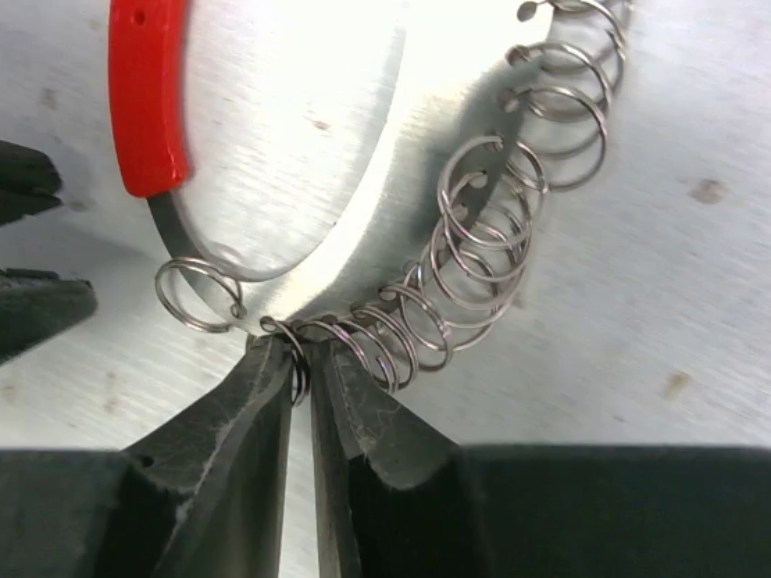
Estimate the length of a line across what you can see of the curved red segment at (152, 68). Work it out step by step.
Real size ≈ 1.7 cm
Opposite edges: (109, 66), (181, 70)
Apparent size = √((181 - 109)² + (70 - 66)²) = 72 px
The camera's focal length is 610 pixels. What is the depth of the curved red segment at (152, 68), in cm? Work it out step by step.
Distance = focal length · real size / apparent size = 610 · 1.7 / 72 = 14.4 cm
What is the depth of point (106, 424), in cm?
18.1
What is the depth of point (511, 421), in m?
0.145
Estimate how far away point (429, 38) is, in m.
0.125
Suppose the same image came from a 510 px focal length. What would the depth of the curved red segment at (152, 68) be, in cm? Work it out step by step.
Distance = focal length · real size / apparent size = 510 · 1.7 / 72 = 12.0 cm
